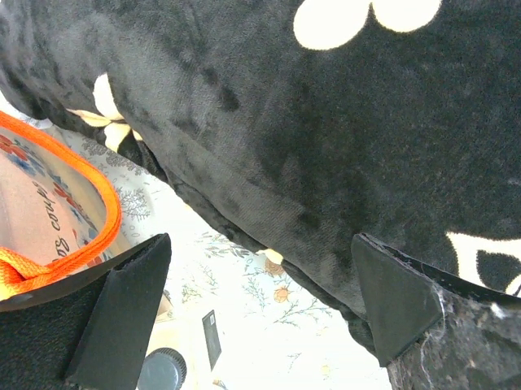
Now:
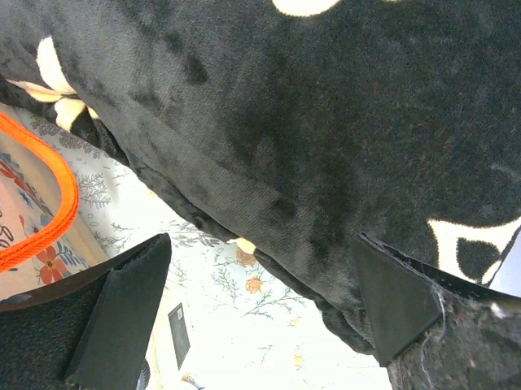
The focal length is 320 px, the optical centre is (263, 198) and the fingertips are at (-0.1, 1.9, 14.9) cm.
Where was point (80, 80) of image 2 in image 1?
[129, 109]
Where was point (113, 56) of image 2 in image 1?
[158, 88]
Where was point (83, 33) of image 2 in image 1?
[133, 70]
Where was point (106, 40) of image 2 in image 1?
[152, 75]
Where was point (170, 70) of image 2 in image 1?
[206, 99]
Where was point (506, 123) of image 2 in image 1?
out of view
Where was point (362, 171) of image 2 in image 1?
[381, 186]
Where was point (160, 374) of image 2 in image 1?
[196, 372]
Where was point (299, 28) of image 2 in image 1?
[320, 60]
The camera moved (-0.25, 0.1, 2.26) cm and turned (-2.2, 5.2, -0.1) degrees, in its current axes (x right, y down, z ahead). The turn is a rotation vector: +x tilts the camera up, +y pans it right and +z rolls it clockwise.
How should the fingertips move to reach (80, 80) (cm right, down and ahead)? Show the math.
Same point in image 1: (129, 109)
Lens distortion: small
Corrected for the turn = (129, 109) rotated by (2.2, -5.2, 0.1) degrees = (92, 91)
Parallax in x = 92 - 80 = 12 px
Pixels from centre = 92 - 263 = -171 px
Depth = (focal length * move right - pixels from centre * move ahead) / parallax = (320 * (-0.25) - (-171) * 2.26) / 12 = (-80 - (-386.46)) / 12 = 306.46 / 12 = 25.5 cm
Right of the camera ~ -14.7 cm
Down from the camera ~ -9.6 cm
Offset = (right, down, depth) - fingertips = (-14.7, -9.6, 25.5) - (-0.1, 1.9, 14.9) = (-14.6, -11.5, 10.6) cm
Between the fingers? no
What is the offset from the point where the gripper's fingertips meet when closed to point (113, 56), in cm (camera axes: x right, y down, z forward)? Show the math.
Same point in image 1: (158, 88)
Lens distortion: small
Corrected for the turn = (158, 88) rotated by (2.2, -5.2, 0.1) degrees = (123, 70)
Parallax in y = 70 - 56 = 14 px
Pixels from centre = 70 - 198 = -128 px
Depth = (focal length * move down - pixels from centre * move ahead) / parallax = (320 * 0.1 - (-128) * 2.26) / 14 = (32 - (-289.28)) / 14 = 321.28 / 14 = 22.9 cm
Right of the camera ~ -10.9 cm
Down from the camera ~ -10.3 cm
Offset = (right, down, depth) - fingertips = (-10.9, -10.3, 22.9) - (-0.1, 1.9, 14.9) = (-10.8, -12.2, 8.0) cm
Between the fingers? no
